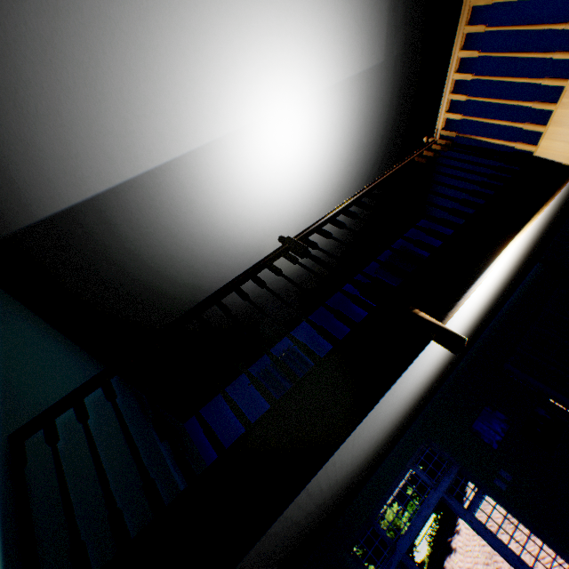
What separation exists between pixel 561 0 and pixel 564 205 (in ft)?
14.4

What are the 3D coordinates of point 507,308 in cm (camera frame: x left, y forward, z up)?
(-569, 727, -63)

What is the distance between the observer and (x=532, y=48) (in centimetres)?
584

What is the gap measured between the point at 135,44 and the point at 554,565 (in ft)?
36.2

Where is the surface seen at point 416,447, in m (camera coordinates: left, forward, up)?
(-2.59, 5.57, -3.20)

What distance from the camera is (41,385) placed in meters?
2.51

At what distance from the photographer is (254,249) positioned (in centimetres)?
535

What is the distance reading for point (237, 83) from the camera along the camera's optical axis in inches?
145

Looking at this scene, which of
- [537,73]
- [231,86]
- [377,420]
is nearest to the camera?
[377,420]

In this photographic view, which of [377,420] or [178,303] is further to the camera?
[178,303]

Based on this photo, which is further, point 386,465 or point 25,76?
point 386,465

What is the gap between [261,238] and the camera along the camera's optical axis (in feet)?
17.5

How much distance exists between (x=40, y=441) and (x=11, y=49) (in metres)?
3.13

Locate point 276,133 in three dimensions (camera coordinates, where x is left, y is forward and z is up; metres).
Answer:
(0.12, 4.44, 2.35)

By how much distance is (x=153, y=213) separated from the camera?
3783 mm

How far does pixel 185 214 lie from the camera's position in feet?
13.4

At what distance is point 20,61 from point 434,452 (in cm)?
2404

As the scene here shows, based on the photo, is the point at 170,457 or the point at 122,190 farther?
the point at 170,457

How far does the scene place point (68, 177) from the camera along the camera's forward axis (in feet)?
9.89

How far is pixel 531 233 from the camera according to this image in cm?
292

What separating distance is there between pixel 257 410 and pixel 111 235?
485cm

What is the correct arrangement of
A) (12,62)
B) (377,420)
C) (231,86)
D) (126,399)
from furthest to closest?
(126,399), (231,86), (12,62), (377,420)

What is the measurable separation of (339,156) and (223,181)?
8.66 ft
